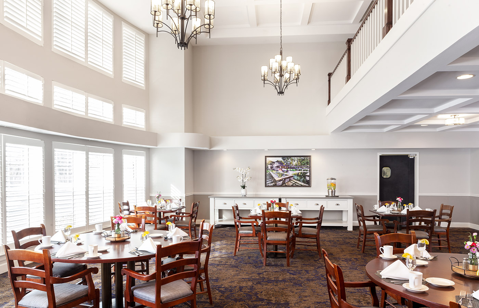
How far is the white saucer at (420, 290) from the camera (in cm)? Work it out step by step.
Endpoints: (402, 285), (428, 289)
Physical span ≈ 21.2 cm
Span in the image = √((428 − 402)² + (289 − 285)²) = 26 px
Focal length ≈ 310 px
Distance = focal length × physical span / span in the image = 310 × 21.2 / 26 = 252.8 cm
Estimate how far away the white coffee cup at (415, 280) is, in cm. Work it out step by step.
Endpoints: (415, 271), (415, 289)
Physical span ≈ 14.7 cm
Span in the image = 289 − 271 = 18 px
Distance = focal length × physical span / span in the image = 310 × 14.7 / 18 = 253.2 cm
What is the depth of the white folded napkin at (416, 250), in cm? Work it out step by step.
Endpoints: (406, 247), (431, 257)
Physical span ≈ 28.2 cm
Span in the image = √((431 − 406)² + (257 − 247)²) = 27 px
Distance = focal length × physical span / span in the image = 310 × 28.2 / 27 = 323.8 cm
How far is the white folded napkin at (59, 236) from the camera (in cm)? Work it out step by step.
Endpoints: (51, 237), (66, 237)
Physical span ≈ 20.4 cm
Span in the image = 66 − 51 = 15 px
Distance = focal length × physical span / span in the image = 310 × 20.4 / 15 = 421.6 cm
